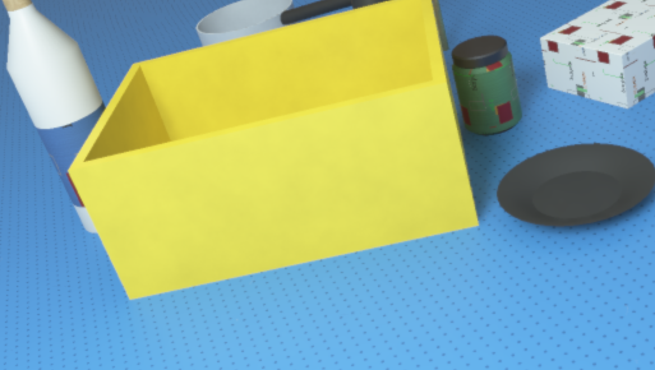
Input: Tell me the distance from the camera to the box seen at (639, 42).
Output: 108.2 centimeters from the camera.
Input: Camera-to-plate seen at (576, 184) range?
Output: It's 97.6 centimeters away.
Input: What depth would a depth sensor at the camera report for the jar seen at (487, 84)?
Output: Maybe 109.8 centimeters.
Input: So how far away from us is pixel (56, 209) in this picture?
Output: 130.1 centimeters, roughly.
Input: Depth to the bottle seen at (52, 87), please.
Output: The depth is 110.3 centimeters.
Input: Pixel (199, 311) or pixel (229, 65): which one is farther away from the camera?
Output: Pixel (229, 65) sits farther back.
